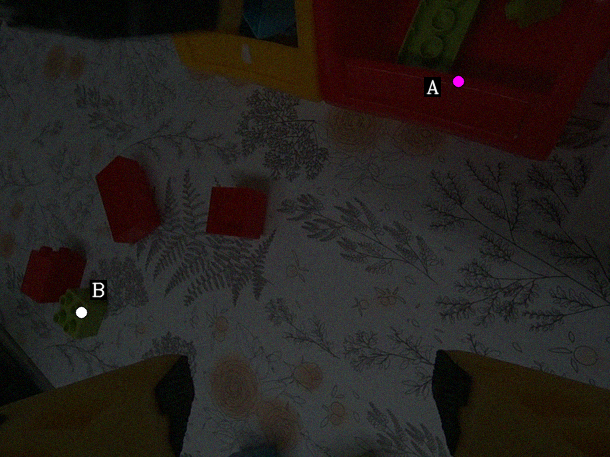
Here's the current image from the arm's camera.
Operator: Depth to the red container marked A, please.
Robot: 166 mm
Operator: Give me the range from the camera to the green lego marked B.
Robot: 302 mm
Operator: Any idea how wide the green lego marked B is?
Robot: 36 mm
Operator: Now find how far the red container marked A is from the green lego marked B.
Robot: 318 mm
